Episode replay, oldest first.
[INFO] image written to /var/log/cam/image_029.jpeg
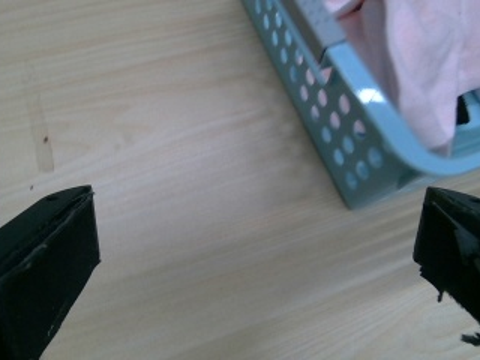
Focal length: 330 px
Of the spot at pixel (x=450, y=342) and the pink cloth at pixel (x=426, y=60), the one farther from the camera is the pink cloth at pixel (x=426, y=60).
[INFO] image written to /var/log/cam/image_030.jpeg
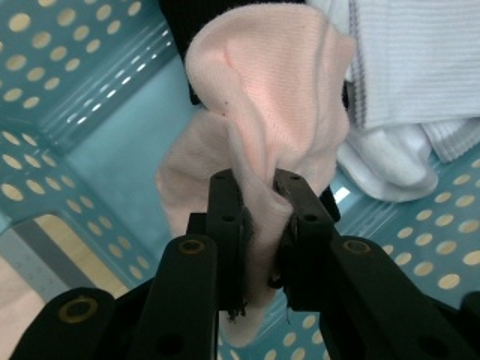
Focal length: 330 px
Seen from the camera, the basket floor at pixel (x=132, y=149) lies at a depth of twenty centimetres.
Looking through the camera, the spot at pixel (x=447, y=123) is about twenty centimetres away.
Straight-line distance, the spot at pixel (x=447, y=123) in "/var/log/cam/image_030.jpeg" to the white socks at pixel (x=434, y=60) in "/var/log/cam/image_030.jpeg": four centimetres.
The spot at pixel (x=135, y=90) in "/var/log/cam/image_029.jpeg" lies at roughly twenty-two centimetres from the camera.
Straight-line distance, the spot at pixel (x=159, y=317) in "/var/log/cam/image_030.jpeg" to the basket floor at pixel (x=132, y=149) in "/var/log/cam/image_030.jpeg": sixteen centimetres.
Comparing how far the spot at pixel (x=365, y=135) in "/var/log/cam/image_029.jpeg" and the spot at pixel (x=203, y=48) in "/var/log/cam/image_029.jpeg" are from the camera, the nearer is the spot at pixel (x=365, y=135) in "/var/log/cam/image_029.jpeg".
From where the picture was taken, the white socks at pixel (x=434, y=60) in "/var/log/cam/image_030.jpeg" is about eighteen centimetres away.
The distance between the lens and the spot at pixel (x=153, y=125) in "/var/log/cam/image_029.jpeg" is twenty-one centimetres.
